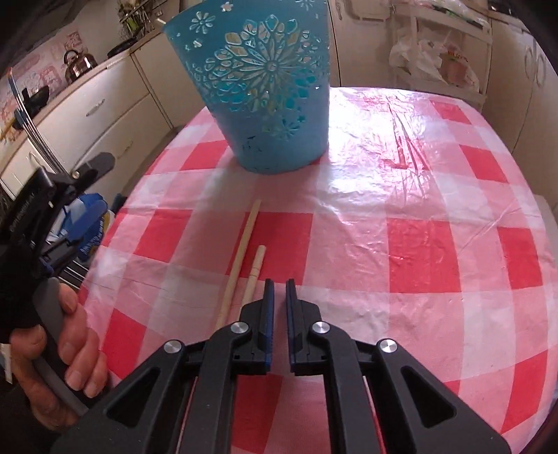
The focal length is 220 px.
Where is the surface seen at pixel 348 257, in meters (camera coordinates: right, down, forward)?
(0.045, 0.016, 0.136)

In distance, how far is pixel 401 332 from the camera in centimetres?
10.0

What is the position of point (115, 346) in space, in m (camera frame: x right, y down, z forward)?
(-0.145, 0.098, 0.125)

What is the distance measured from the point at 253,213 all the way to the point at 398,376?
150mm

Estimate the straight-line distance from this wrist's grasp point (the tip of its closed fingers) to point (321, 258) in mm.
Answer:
34

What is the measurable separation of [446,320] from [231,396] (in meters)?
0.125

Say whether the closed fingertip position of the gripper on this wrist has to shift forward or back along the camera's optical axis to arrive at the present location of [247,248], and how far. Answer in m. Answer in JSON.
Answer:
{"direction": "forward", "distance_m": 0.027}

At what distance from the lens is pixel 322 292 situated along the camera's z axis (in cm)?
12.6

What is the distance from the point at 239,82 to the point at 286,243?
117 mm

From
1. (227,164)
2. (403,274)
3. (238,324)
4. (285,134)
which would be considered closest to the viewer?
(238,324)

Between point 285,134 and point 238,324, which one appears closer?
point 238,324

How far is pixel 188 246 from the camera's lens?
0.553 feet

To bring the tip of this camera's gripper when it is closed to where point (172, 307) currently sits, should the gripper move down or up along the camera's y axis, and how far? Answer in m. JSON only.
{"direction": "down", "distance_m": 0.019}

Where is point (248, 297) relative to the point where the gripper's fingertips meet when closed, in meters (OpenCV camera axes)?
(-0.022, 0.004, 0.003)

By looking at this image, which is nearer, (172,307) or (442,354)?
(442,354)

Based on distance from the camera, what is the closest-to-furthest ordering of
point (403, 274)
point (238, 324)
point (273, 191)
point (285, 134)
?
point (238, 324) < point (403, 274) < point (285, 134) < point (273, 191)

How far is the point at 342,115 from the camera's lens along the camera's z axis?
0.757 feet

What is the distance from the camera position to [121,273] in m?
0.166

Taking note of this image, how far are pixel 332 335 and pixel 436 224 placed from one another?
0.123 metres

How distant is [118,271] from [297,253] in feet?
0.583

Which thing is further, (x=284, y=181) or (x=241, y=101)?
(x=284, y=181)

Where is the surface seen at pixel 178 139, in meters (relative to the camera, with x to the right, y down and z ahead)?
(-0.163, -0.150, 0.288)

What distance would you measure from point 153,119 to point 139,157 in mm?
274

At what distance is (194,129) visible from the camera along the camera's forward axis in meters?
0.293

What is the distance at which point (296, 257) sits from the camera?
0.144 metres

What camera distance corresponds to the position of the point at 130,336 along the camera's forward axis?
0.426 ft

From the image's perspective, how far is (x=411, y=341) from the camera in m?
0.096
